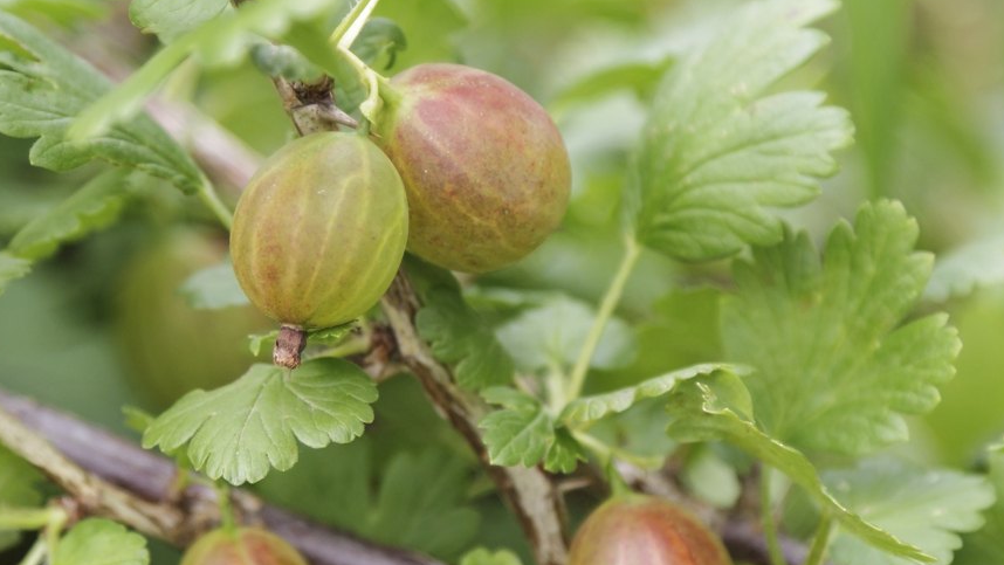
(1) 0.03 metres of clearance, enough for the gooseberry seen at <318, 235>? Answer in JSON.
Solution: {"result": true}
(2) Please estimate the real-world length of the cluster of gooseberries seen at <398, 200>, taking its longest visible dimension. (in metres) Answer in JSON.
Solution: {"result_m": 0.031}
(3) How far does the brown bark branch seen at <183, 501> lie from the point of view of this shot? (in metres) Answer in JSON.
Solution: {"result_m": 0.216}
